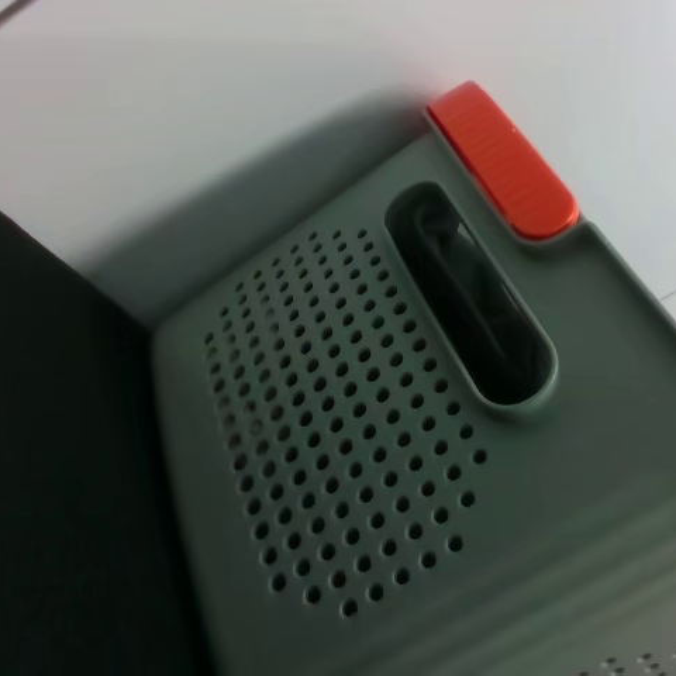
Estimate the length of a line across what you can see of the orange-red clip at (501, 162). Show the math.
Physical span ≈ 2.4 cm
Opposite edges: (479, 180), (529, 141)
Span in pixels = √((529 - 479)² + (180 - 141)²) = 63 px
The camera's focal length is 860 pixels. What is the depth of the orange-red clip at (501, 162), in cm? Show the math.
Distance = focal length × physical span / span in pixels = 860 × 2.4 / 63 = 32.8 cm
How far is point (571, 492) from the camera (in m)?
0.261
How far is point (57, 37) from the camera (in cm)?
32.5
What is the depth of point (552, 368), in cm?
27.1
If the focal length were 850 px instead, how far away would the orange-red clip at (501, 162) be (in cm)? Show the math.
Distance = focal length × physical span / span in pixels = 850 × 2.4 / 63 = 32.4 cm
